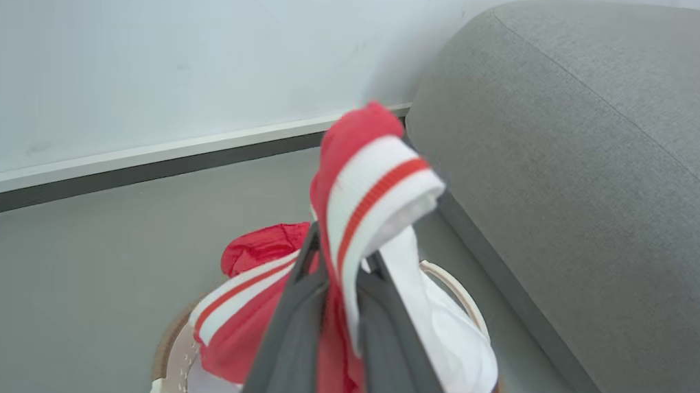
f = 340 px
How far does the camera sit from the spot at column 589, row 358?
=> Approx. 15.7 inches
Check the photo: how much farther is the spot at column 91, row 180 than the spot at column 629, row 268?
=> Approx. 6.0 inches
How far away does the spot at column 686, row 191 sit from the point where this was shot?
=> Approx. 12.2 inches
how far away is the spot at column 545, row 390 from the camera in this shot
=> Approx. 19.0 inches
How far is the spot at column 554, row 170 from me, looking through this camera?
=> Approx. 15.3 inches
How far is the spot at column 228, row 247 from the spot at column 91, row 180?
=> Approx. 12.6 inches
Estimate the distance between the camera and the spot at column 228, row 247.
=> Approx. 13.8 inches
